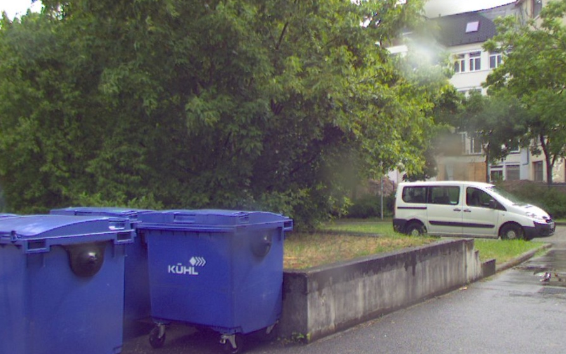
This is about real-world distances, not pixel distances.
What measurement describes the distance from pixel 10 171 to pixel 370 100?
21.1 ft

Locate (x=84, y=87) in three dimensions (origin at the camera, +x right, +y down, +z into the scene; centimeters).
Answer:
(-330, -144, 1048)

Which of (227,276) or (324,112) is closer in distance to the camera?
(227,276)

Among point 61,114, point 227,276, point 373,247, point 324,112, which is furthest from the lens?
point 61,114

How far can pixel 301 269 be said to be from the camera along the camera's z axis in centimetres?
644

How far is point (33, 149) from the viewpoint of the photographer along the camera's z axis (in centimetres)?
941

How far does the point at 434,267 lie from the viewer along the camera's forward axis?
9.44m

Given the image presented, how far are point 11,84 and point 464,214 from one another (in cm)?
1418

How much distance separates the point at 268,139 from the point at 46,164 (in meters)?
4.00

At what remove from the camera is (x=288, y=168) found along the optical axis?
36.8 feet

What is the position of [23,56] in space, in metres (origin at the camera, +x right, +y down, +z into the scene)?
(-4.03, -1.81, 9.77)

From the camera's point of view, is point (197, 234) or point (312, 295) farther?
point (312, 295)

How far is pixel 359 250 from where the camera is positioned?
8.24 m

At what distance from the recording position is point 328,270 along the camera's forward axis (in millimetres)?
6655

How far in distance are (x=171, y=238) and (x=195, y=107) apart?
126 inches

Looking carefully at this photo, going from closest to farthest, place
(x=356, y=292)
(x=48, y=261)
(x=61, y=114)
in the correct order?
(x=48, y=261) → (x=356, y=292) → (x=61, y=114)

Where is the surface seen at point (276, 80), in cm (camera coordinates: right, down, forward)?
(-9, -134, 926)

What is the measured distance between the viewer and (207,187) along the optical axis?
35.0 ft

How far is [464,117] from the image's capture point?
1377 inches

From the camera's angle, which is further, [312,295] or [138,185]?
[138,185]

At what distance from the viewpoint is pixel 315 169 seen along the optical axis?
12.0 meters

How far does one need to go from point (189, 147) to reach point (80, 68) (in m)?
2.24

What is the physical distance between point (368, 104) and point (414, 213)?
1004 cm
